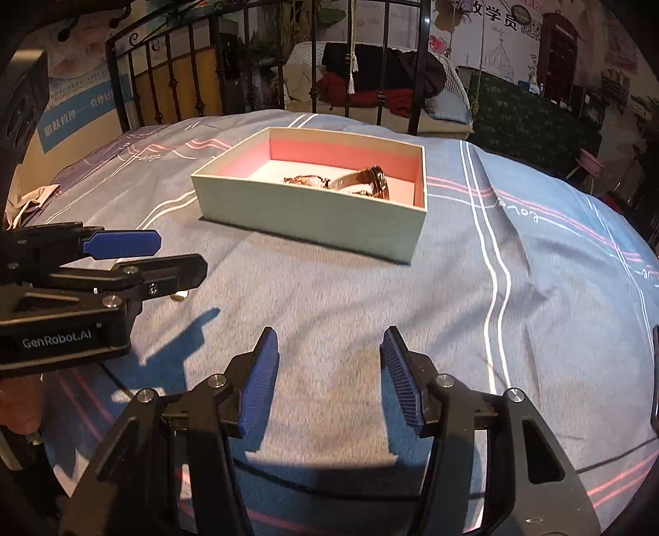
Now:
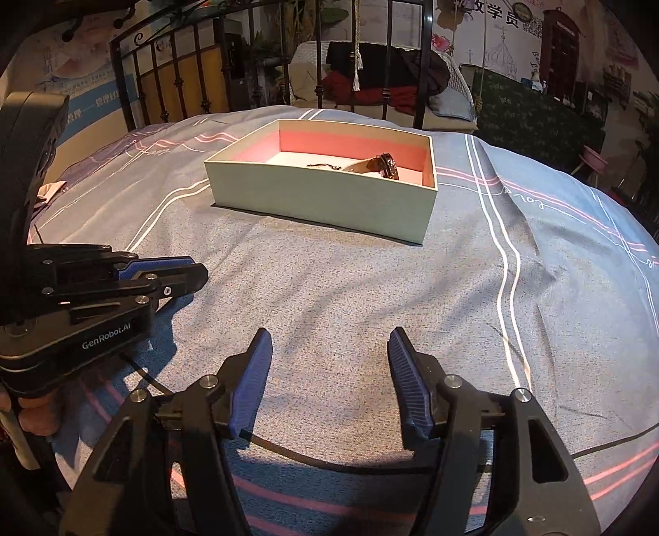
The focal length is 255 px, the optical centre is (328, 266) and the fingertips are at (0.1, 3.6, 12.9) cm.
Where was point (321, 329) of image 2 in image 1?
[304, 356]
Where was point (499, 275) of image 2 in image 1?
[487, 298]
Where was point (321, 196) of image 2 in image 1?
[308, 214]
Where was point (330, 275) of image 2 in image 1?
[315, 298]
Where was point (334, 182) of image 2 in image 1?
[321, 200]
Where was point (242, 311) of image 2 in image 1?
[227, 335]
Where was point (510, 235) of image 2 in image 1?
[502, 253]
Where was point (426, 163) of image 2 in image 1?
[418, 175]
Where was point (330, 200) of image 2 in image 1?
[317, 219]
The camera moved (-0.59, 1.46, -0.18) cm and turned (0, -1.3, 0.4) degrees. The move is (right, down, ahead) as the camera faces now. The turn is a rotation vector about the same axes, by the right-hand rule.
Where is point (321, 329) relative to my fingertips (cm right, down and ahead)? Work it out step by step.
Same point in image 1: (304, 356)
Lens distortion: too large to triangulate
Depth: about 13.2 cm
Right of the camera = (x - centre x) * depth / focal length = (321 - 328) * 13.2 / 255 = -0.4 cm
Down from the camera = (y - centre y) * depth / focal length = (329 - 266) * 13.2 / 255 = 3.3 cm
From the fingertips = (right, down, depth) - fingertips = (-0.4, 3.3, 13.2) - (0.1, 3.6, 12.9) = (-0.5, -0.3, 0.3) cm
Between the fingers? yes
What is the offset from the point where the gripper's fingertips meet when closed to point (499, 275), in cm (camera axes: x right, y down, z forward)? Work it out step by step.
Same point in image 1: (487, 298)
Lens distortion: too large to triangulate
Depth: about 14.3 cm
Right of the camera: about 11.5 cm
Down from the camera: about 0.6 cm
From the fingertips = (right, down, depth) - fingertips = (11.5, 0.6, 14.3) - (0.1, 3.6, 12.9) = (11.4, -3.0, 1.4) cm
Between the fingers? no
